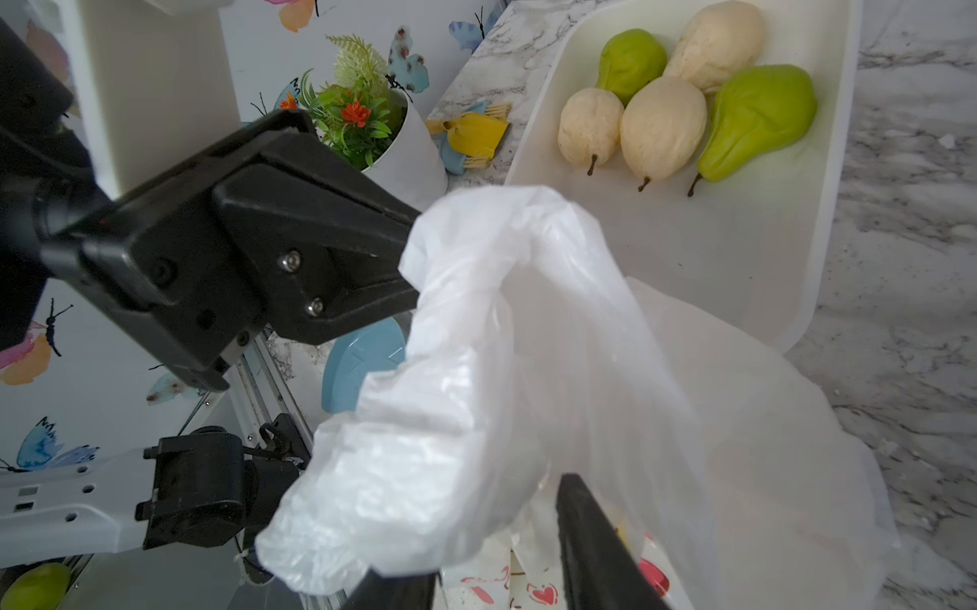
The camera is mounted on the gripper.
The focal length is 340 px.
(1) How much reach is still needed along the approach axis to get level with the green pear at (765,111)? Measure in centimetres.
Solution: Roughly 24 centimetres ahead of the tips.
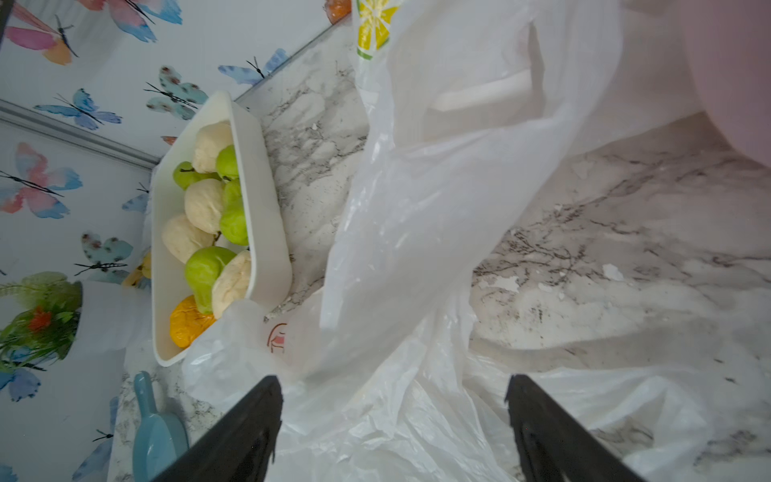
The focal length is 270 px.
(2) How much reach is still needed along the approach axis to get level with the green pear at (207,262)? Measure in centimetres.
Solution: Roughly 26 centimetres ahead of the tips.
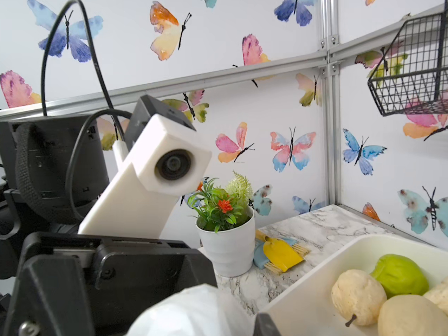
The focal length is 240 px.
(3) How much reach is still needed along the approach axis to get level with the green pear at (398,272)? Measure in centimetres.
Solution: Roughly 21 centimetres ahead of the tips.
